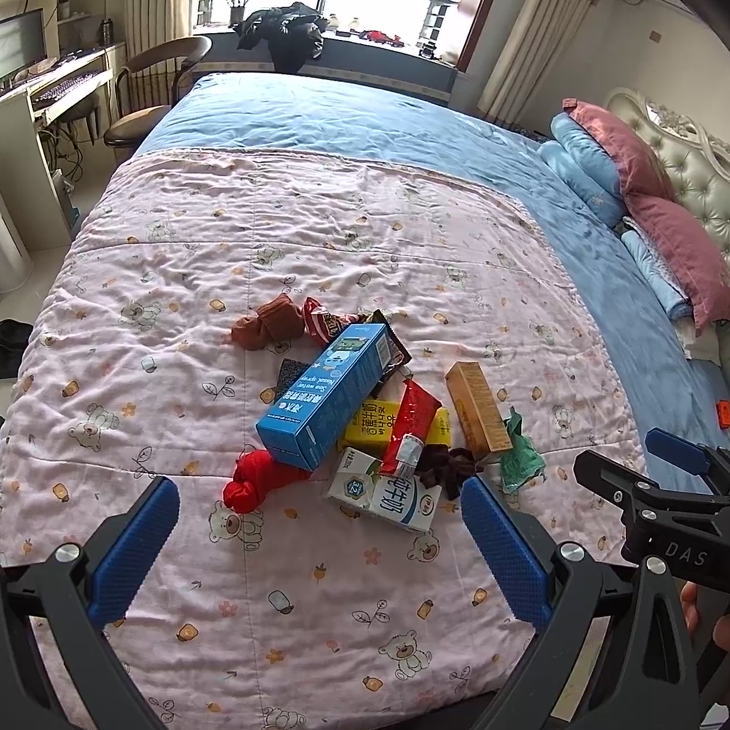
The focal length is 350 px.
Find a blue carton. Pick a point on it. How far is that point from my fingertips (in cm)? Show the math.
Where the fingertips would meet: pixel (319, 472), depth ≈ 13.1 cm
Blue carton: pixel (307, 421), depth ≈ 28.3 cm
Ahead = object depth - fingertip depth = 28.3 - 13.1 = 15.2 cm
Right of the fingertips ≈ -1.0 cm
Down from the fingertips ≈ -0.3 cm
Straight-line distance = √(ahead² + right² + down²) = √(15.2² + (-1.0)² + (-0.3)²) = 15.2 cm
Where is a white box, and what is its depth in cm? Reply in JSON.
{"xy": [405, 503], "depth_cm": 32.8}
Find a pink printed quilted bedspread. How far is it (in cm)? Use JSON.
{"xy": [297, 619], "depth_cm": 28.7}
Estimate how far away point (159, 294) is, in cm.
43.5
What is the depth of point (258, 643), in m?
0.268
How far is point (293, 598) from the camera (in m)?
0.297
